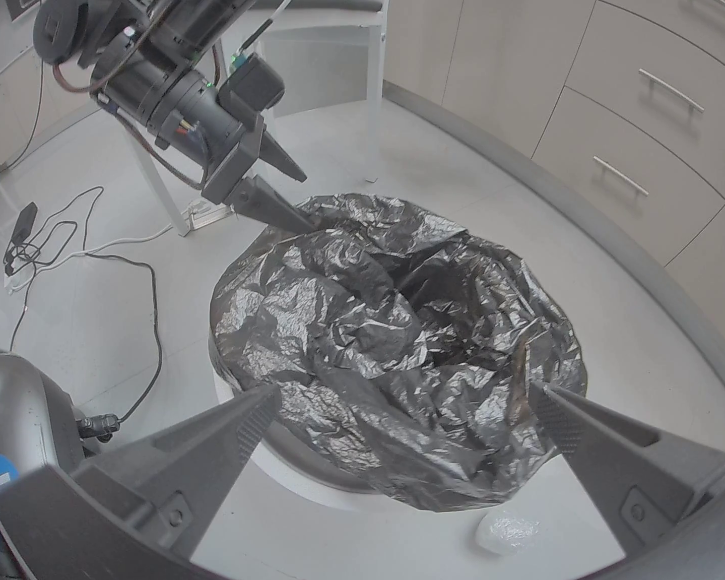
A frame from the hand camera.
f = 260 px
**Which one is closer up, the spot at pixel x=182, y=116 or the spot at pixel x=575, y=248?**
The spot at pixel x=182, y=116

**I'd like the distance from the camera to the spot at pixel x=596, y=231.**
Approximately 53.3 cm

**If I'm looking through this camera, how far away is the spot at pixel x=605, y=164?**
Approximately 38.7 cm

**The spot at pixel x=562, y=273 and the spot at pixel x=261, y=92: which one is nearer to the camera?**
The spot at pixel x=261, y=92

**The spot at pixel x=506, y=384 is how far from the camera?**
Approximately 15.0 cm

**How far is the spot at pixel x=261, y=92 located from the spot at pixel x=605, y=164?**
Approximately 67.6 cm

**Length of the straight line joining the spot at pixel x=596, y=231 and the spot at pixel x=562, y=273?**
Approximately 21.7 cm

